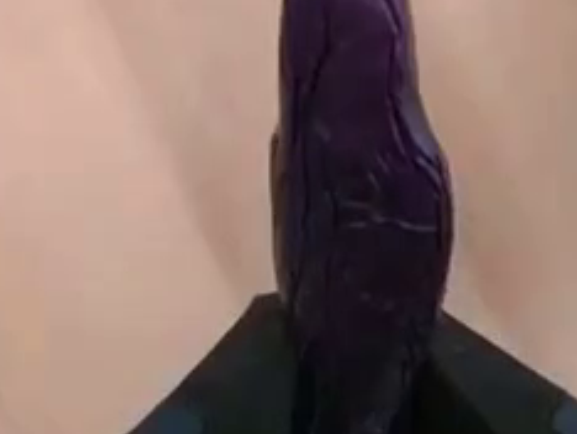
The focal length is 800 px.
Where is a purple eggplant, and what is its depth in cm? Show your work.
Pixel: (361, 178)
Edge pixels: (277, 270), (447, 270)
Size in pixels = 447 - 277 = 170 px
True size ≈ 1.8 cm
Depth = focal length × true size / size in pixels = 800 × 1.8 / 170 = 8.5 cm
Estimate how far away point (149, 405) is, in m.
0.178
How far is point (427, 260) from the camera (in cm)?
8.3
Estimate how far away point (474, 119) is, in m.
0.159
